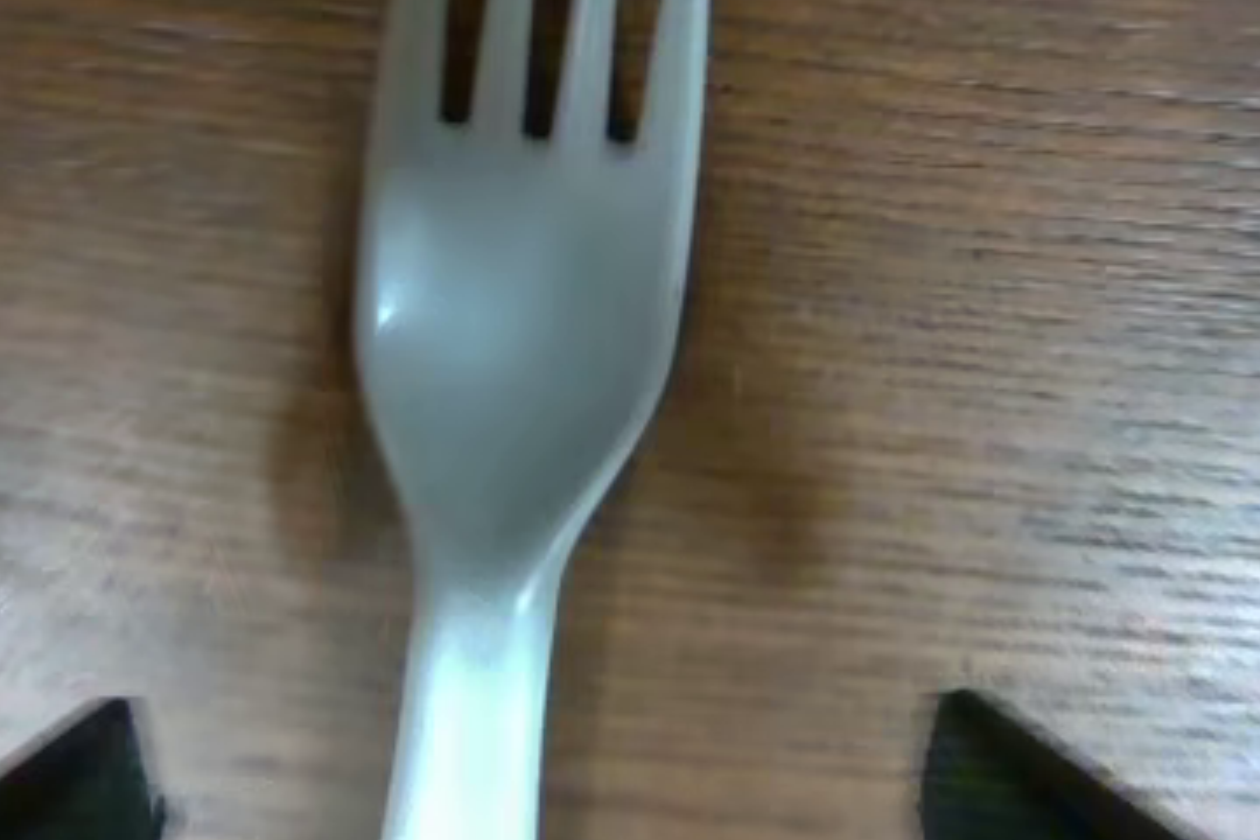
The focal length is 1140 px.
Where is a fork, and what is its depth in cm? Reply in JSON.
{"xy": [526, 232], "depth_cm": 8.5}
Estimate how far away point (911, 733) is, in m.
0.112
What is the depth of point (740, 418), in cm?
9.8
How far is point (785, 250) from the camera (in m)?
0.091
